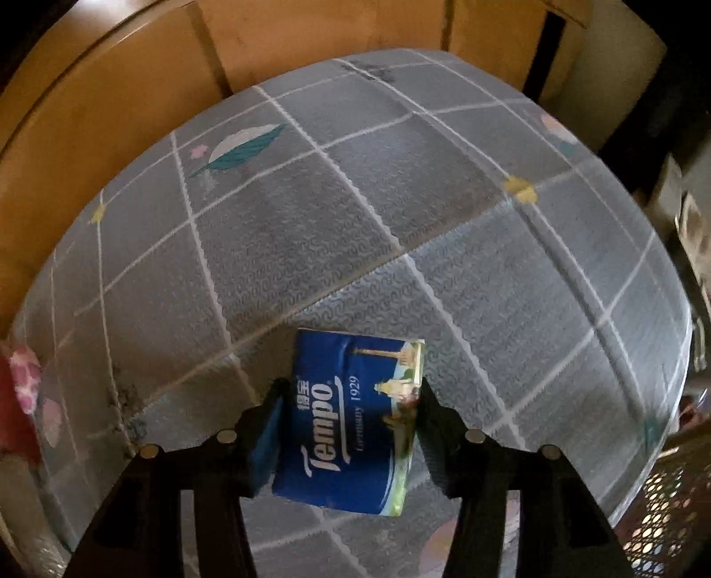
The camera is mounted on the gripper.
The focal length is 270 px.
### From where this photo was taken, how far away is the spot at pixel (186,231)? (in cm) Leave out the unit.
16

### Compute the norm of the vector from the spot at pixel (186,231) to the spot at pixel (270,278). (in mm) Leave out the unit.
81

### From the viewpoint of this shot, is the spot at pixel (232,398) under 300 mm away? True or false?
true

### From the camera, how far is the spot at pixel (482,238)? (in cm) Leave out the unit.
14

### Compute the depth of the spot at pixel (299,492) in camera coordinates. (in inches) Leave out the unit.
4

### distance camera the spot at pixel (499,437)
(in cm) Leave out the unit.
11

